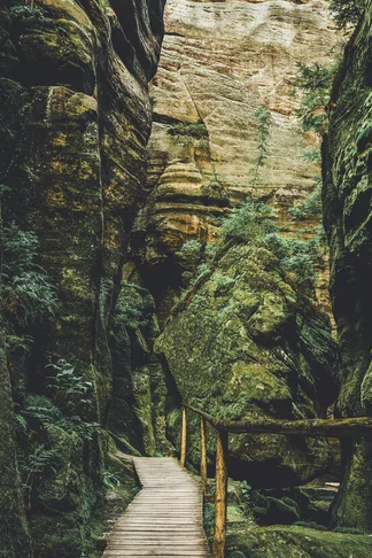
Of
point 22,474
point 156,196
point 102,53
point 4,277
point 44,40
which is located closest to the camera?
point 22,474

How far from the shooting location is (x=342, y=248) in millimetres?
10383

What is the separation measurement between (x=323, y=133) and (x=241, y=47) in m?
20.1

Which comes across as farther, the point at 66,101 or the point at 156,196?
the point at 156,196

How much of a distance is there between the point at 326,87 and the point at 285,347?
8134 mm

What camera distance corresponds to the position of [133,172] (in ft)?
41.5

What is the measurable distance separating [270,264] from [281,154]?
46.9 ft

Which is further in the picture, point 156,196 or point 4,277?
point 156,196

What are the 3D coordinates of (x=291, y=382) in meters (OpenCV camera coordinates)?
(2.74, 2.71, 11.44)

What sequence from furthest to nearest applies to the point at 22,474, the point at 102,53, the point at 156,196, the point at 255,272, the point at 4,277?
1. the point at 156,196
2. the point at 255,272
3. the point at 102,53
4. the point at 4,277
5. the point at 22,474

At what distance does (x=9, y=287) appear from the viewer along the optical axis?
6.20 metres

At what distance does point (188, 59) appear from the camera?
27.7 m

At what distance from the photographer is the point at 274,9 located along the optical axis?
102ft

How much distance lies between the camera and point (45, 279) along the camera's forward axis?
7444 millimetres

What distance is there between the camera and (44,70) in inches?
338

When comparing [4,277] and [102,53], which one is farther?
[102,53]

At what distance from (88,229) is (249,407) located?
5.62 metres

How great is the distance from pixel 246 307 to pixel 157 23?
1143 cm

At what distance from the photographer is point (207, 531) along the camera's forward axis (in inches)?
259

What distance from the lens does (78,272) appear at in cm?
793

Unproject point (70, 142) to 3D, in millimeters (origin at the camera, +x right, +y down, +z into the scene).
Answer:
(-2274, -2680, 8497)

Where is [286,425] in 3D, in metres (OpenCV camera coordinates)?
(0.84, 1.22, 3.67)

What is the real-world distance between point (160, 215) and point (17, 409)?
16360 mm
